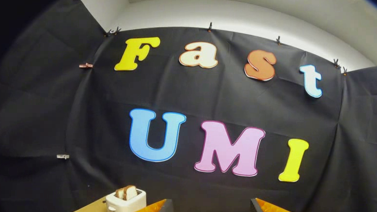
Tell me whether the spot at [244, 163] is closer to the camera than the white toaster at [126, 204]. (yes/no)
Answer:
No
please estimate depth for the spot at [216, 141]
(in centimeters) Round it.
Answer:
The camera is 78 cm from the spot at [216, 141].
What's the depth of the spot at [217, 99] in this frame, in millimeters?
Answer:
Depth: 831 mm.
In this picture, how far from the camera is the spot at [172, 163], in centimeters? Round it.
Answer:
Approximately 79 cm.
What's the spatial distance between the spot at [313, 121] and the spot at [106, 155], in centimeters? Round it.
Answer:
Around 129 cm.
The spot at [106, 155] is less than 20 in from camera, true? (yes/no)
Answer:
No
